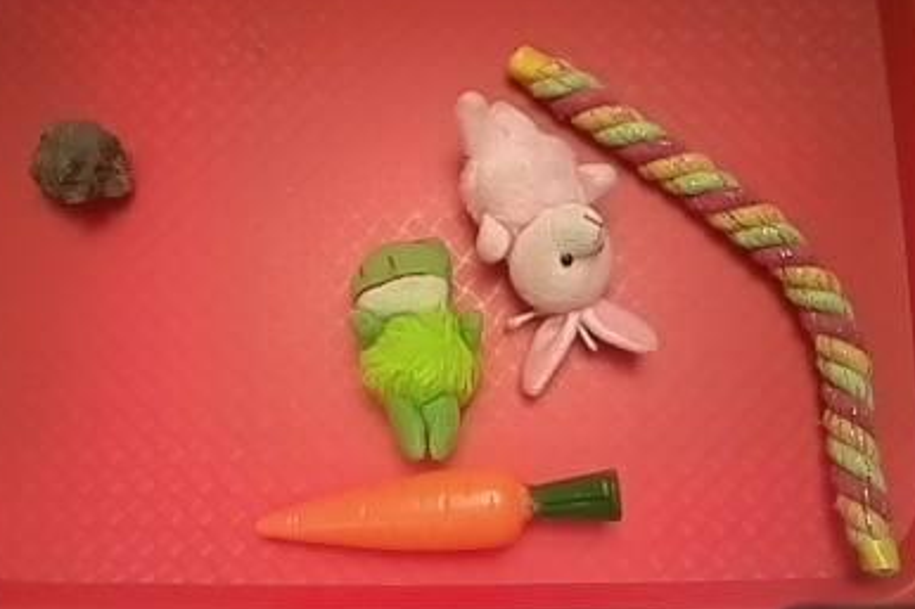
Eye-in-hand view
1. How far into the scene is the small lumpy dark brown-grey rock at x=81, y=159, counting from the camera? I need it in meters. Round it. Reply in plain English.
The small lumpy dark brown-grey rock at x=81, y=159 sits 0.28 m from the camera.
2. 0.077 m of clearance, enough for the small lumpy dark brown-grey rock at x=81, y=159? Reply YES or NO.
YES
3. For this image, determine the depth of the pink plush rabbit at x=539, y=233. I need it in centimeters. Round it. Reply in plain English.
The range from the camera to the pink plush rabbit at x=539, y=233 is 27 cm.
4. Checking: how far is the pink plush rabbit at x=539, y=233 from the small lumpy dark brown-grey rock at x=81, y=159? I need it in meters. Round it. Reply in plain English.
Straight-line distance, the pink plush rabbit at x=539, y=233 to the small lumpy dark brown-grey rock at x=81, y=159: 0.17 m.
